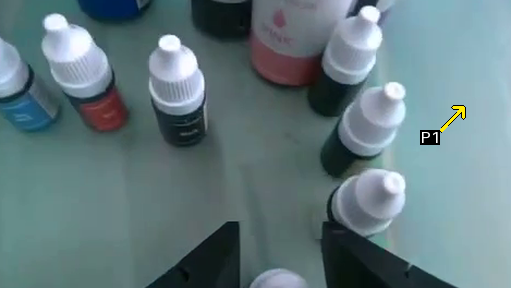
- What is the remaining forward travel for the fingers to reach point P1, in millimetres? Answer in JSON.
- {"value_mm": 72}
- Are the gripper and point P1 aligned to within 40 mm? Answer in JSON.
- {"value": false}
